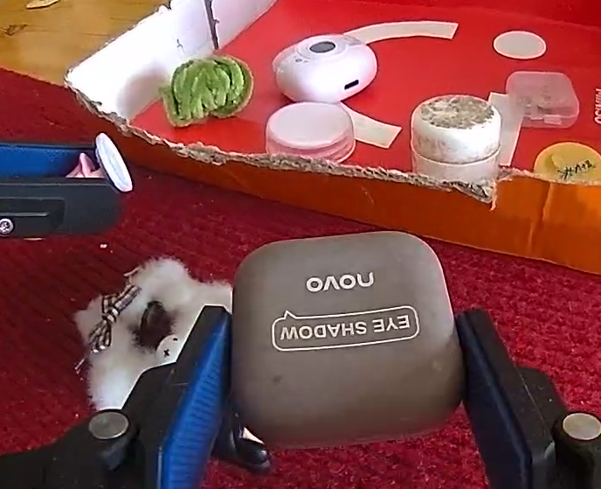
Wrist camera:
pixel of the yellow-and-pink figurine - Not found
fluffy white toy position in the image - [145, 317]
3D distance between the point at [13, 339] and the grey eye shadow case at [350, 338] - 6.1 inches
disc position in the image - [112, 159]
closest between the point at [162, 244] and the point at [590, 314] - The point at [590, 314]
